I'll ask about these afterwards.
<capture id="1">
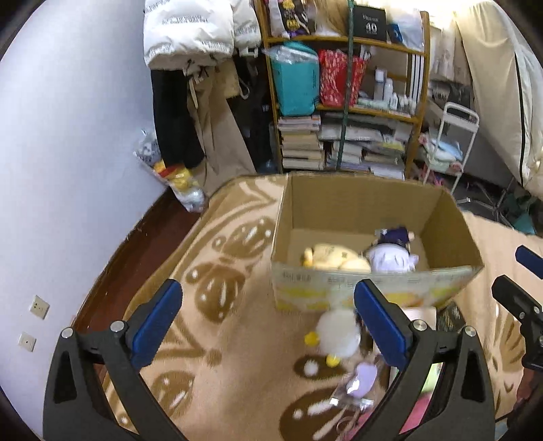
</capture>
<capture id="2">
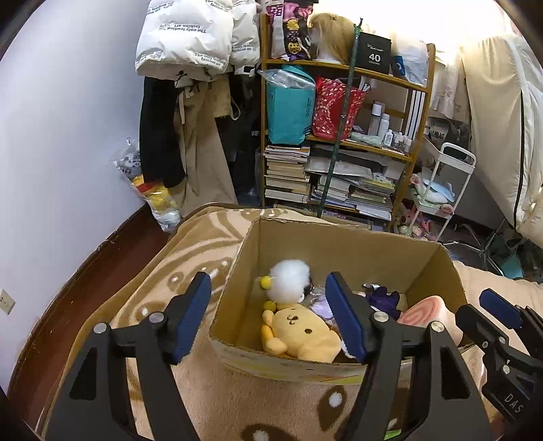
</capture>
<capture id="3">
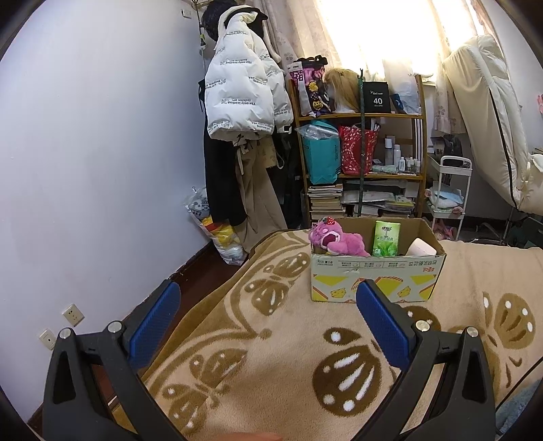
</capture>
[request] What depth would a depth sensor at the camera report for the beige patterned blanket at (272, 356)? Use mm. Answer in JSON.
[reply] {"answer_mm": 283}
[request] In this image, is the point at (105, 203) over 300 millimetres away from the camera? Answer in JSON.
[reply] {"answer": true}
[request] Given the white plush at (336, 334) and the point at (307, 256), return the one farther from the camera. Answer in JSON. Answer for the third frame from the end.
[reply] {"answer": "point at (307, 256)"}
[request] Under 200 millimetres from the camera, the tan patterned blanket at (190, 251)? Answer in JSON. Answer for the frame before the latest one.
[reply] {"answer": false}
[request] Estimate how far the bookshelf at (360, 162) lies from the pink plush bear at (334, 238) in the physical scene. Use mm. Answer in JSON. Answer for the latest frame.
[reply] {"answer_mm": 813}
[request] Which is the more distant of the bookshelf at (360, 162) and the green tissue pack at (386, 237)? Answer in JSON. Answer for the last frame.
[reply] {"answer": "bookshelf"}
